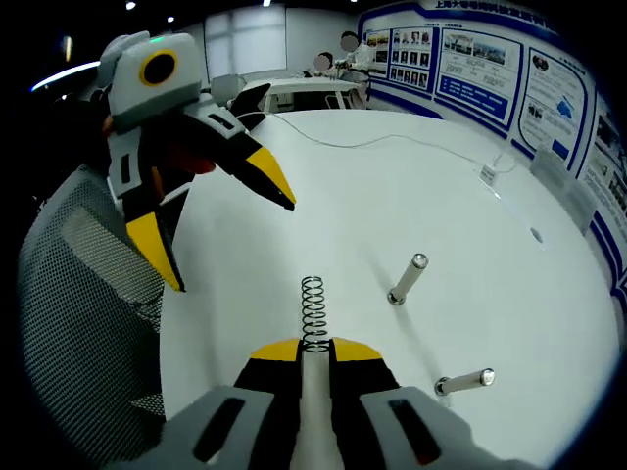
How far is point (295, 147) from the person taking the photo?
37.7 cm

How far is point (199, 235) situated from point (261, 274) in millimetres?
102

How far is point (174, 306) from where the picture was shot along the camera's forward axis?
0.522ft

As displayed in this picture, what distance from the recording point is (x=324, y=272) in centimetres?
19.0

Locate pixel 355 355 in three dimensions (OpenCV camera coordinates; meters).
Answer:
(0.017, 0.051, 0.081)

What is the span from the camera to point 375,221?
0.235 m

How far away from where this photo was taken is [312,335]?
5.93 inches

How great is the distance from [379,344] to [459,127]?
1022 millimetres

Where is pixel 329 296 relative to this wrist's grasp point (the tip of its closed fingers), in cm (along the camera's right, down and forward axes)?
(0.7, -1.5, 4.9)

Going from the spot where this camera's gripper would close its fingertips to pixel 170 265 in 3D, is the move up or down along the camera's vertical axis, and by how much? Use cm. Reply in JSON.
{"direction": "up", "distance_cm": 5.0}

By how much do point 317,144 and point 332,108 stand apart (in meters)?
2.025

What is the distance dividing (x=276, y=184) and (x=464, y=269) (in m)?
0.212

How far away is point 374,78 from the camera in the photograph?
2.952 meters

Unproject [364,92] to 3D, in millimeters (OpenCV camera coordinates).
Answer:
(560, -1761, 1925)

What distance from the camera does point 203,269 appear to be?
189mm

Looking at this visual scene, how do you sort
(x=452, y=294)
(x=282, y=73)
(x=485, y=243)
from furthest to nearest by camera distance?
(x=282, y=73) > (x=485, y=243) > (x=452, y=294)

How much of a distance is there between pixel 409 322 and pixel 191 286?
0.207 metres

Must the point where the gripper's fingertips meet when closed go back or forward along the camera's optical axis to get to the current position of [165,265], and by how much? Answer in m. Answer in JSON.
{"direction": "back", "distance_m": 0.042}

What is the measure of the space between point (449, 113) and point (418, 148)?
240.7cm

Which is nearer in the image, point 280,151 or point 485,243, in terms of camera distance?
point 485,243

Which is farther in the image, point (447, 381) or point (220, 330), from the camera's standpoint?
point (220, 330)

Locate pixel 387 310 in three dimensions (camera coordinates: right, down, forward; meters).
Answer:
(0.060, 0.059, 0.164)

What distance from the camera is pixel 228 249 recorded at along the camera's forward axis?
20.7 centimetres

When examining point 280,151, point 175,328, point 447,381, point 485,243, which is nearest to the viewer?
point 447,381

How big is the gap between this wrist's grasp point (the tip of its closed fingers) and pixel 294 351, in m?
0.045

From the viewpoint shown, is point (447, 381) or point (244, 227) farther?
point (244, 227)

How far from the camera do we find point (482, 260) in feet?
0.643
